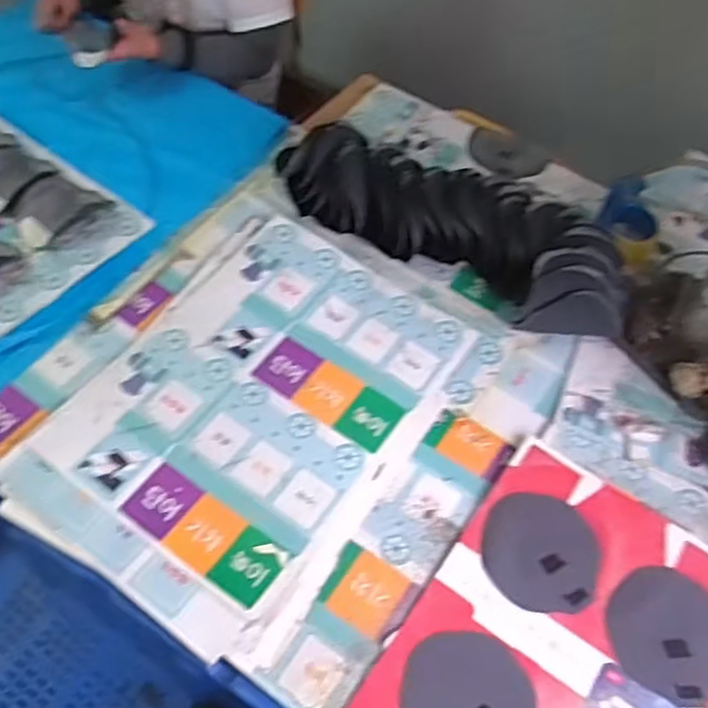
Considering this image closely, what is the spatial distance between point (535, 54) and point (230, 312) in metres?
1.264

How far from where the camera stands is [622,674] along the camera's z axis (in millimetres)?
873

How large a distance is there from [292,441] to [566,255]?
19.42 inches

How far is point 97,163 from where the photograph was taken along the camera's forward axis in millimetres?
1321

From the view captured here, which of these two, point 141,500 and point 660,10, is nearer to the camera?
point 141,500

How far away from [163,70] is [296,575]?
1093mm

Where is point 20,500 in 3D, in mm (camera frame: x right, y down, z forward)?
(-430, 190, 933)

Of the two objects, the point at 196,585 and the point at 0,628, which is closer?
the point at 196,585

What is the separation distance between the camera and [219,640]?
847 millimetres

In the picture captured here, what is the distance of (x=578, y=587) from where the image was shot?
3.034 ft

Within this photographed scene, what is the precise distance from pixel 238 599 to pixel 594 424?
0.558 m

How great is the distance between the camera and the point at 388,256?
1.234 m

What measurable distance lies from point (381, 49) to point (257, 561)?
6.542 ft

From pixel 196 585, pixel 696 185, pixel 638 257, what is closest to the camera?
pixel 196 585

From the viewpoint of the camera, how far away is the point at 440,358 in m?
1.101

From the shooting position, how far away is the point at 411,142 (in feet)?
4.684

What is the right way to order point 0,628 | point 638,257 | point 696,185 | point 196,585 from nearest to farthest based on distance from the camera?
point 196,585 → point 0,628 → point 638,257 → point 696,185

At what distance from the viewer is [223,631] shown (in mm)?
851

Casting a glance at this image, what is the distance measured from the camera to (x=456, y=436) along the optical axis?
3.408ft

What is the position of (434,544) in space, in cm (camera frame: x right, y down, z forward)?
(10.3, 24.5, 94.1)

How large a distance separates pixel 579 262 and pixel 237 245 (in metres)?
0.540

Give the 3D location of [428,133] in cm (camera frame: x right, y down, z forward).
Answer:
(14.4, -43.0, 143.9)

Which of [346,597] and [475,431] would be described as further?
[475,431]
